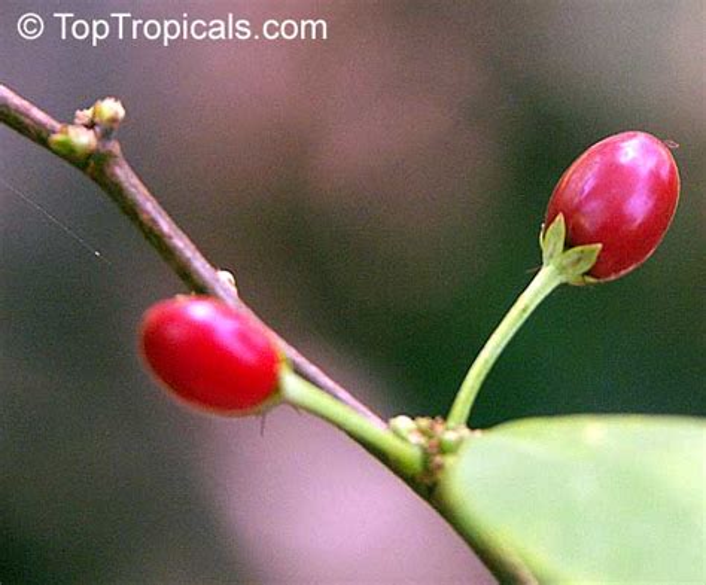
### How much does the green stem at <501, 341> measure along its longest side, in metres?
0.011 metres

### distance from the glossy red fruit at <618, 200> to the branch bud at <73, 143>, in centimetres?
3.2 centimetres

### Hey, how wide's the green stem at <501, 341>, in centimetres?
0.1 centimetres

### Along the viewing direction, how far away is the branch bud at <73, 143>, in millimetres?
93 millimetres

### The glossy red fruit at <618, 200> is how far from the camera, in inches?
3.8 inches

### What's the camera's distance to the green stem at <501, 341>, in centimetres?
9.3 centimetres

